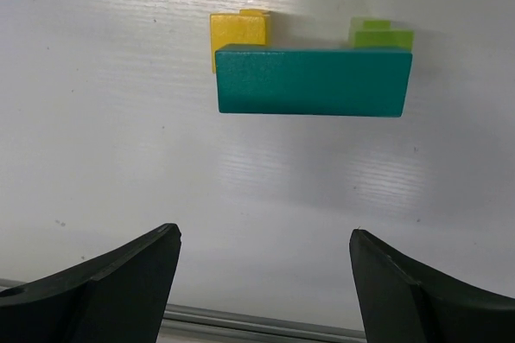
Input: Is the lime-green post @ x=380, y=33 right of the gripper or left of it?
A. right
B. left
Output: A
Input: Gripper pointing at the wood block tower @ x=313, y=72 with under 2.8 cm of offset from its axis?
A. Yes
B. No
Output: B
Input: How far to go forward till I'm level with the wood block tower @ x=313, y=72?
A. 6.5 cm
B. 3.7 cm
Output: B
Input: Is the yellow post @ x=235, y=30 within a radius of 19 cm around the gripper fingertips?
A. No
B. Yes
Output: B
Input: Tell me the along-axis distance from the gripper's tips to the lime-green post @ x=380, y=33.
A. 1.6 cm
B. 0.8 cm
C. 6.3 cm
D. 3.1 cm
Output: C
